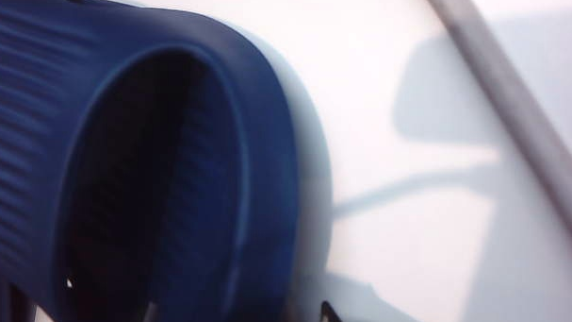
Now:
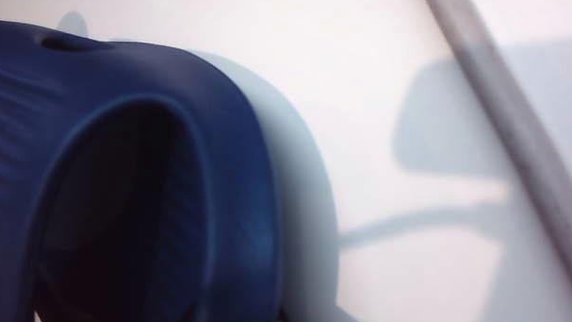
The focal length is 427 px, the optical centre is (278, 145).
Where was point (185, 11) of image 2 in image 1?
out of view
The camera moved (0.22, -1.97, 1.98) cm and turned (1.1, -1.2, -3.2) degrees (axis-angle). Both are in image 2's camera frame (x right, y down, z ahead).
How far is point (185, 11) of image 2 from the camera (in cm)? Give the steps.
In image 1: out of view, so can't triangulate
Estimated depth ≈ 16.4 cm
